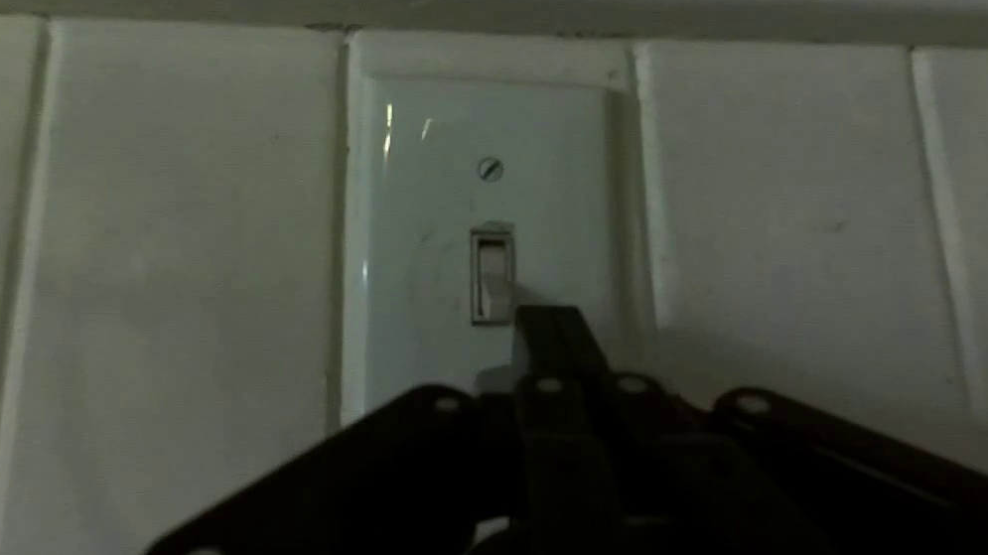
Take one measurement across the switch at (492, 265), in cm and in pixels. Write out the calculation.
Physical span ~ 2.7 cm
Opposite edges: (491, 222), (494, 326)
Span in pixels = sqrt((494 - 491)**2 + (326 - 222)**2) = 104 px
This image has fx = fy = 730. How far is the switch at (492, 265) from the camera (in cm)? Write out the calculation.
Depth = focal length * physical span / span in pixels = 730 * 2.7 / 104 = 19.0 cm
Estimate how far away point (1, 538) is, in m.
0.172
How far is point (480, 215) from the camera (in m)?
0.194
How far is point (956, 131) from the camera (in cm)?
21.2
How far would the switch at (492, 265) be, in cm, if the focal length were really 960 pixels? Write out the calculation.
Depth = focal length * physical span / span in pixels = 960 * 2.7 / 104 = 24.9 cm
